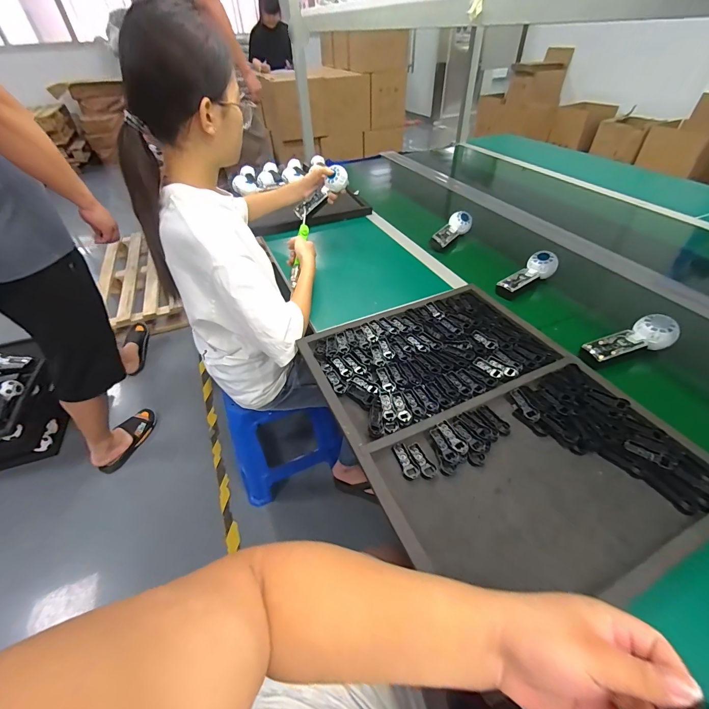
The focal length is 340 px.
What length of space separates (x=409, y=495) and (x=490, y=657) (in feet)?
0.657

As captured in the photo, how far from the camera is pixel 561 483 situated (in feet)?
1.495

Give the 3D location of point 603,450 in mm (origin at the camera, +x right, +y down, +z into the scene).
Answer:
(346, 133, 472)

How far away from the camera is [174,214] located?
0.596 metres

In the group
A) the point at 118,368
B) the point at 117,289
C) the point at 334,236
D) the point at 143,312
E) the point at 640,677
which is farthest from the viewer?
the point at 117,289

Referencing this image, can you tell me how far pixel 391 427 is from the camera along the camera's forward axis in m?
0.519

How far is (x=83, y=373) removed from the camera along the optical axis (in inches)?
43.09

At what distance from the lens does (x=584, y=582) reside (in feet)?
1.191

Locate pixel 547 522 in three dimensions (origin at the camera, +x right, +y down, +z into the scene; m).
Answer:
(0.234, 0.203, 0.411)

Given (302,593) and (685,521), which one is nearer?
(302,593)

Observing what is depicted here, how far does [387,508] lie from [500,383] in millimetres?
281

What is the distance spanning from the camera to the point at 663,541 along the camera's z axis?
0.386 meters

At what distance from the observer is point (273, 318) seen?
25.07 inches

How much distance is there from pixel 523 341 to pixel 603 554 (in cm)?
35.3

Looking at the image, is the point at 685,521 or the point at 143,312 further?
the point at 143,312

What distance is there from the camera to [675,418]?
2.857 feet

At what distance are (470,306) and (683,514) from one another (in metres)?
0.447

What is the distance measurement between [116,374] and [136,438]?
278 mm

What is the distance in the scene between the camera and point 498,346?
0.618 m

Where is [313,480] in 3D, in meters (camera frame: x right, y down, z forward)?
(-0.143, 0.440, 1.185)

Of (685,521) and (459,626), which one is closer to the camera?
(459,626)

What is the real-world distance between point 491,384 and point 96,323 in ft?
3.850

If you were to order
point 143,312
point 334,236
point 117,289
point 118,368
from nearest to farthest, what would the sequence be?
point 334,236 → point 118,368 → point 143,312 → point 117,289
